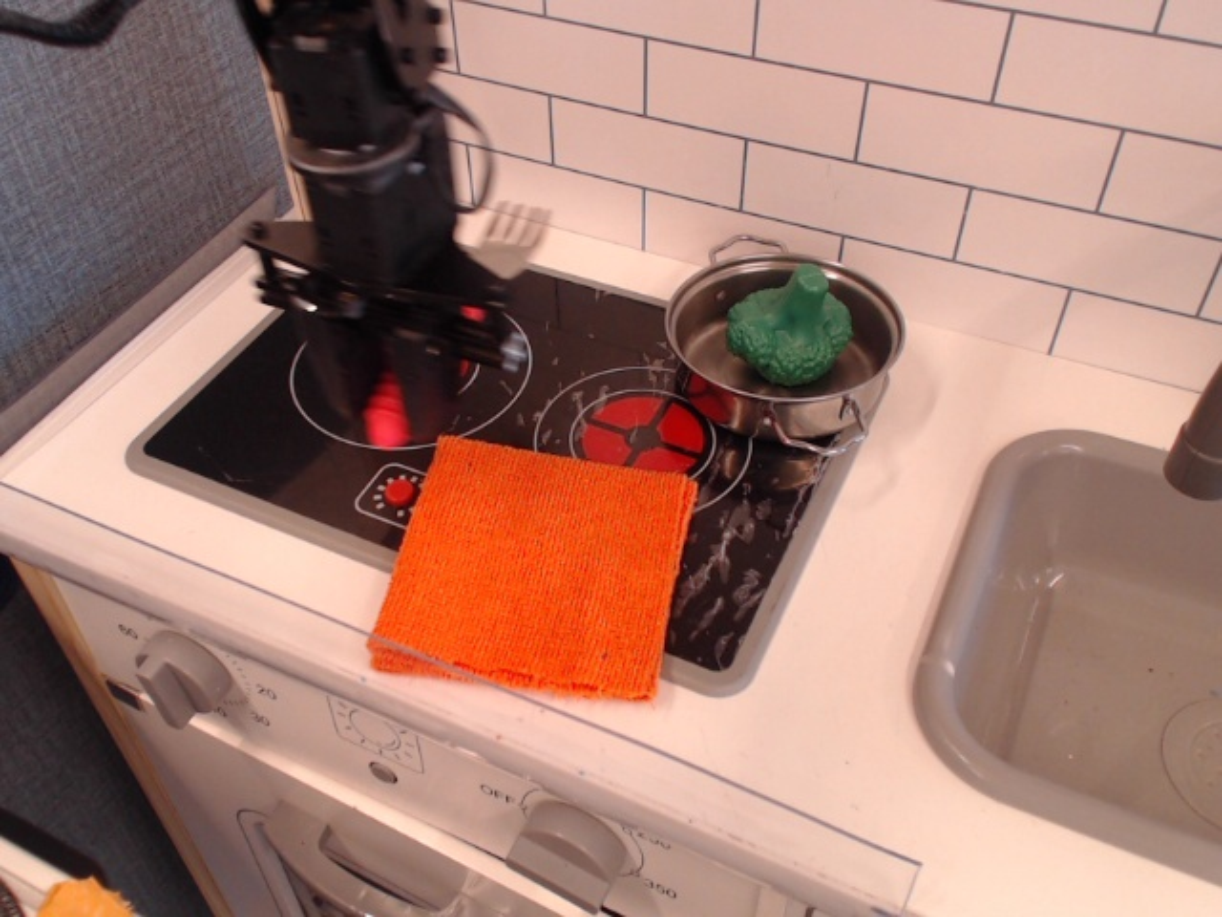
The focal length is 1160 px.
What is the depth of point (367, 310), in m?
0.392
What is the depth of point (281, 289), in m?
0.402
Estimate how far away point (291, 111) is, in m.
0.335
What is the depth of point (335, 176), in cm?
33.7
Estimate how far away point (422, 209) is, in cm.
37.4
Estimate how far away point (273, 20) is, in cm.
33.4
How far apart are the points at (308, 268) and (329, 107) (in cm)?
6.5
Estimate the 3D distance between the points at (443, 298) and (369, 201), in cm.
3.8
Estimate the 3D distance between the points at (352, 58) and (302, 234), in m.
0.087
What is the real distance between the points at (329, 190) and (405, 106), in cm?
3.6
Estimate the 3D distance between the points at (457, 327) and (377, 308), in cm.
3.0
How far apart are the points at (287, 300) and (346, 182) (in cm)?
7.9
